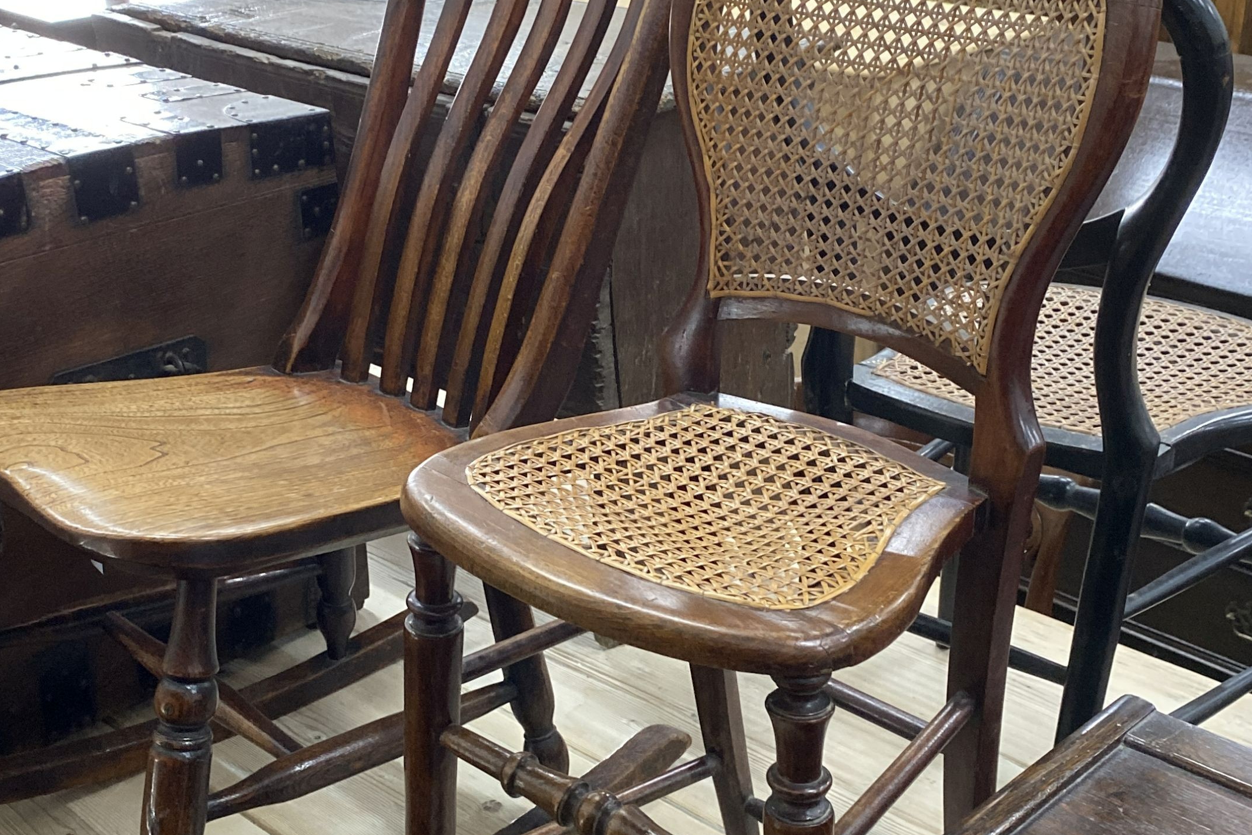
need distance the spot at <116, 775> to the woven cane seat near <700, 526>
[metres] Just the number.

0.83

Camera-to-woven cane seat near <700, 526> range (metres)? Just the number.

1.59

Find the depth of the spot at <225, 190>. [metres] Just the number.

2.23

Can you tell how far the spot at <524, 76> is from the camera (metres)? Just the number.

2.00

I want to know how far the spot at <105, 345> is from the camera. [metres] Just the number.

2.20

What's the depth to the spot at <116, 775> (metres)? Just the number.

2.20

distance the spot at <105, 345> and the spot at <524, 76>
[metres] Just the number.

0.49

